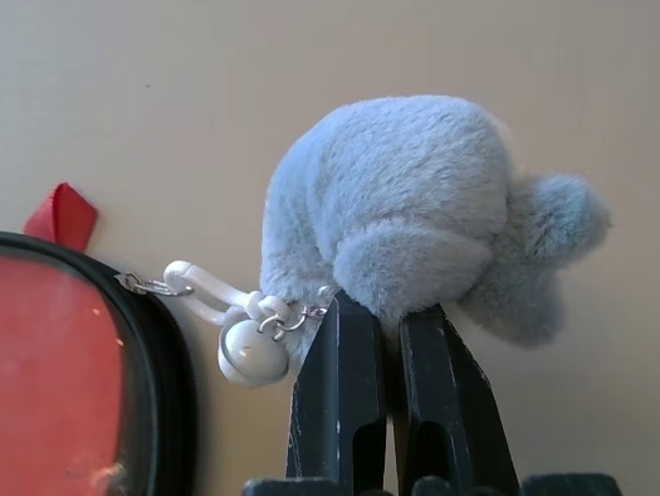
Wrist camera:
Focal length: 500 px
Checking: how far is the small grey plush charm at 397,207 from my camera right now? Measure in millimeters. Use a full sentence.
The distance from the camera to the small grey plush charm at 397,207 is 101 mm.
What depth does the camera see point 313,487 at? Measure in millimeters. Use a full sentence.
Looking through the camera, point 313,487 is about 59 mm away.
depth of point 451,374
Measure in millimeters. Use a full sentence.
Measured from the camera, point 451,374 is 88 mm away.
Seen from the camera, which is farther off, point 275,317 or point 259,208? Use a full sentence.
Between point 275,317 and point 259,208, the object deeper in the scene is point 259,208.
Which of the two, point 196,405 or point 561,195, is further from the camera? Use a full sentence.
Between point 196,405 and point 561,195, the more distant from the lens is point 196,405.
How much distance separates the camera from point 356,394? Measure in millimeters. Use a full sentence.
The z-distance from the camera to point 356,394 is 82 mm.
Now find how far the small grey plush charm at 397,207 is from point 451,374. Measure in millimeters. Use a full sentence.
The small grey plush charm at 397,207 lies at a distance from point 451,374 of about 35 mm.
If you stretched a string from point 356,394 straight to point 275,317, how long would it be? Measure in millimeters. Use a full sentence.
In the real scene, point 356,394 and point 275,317 are separated by 44 mm, point to point.
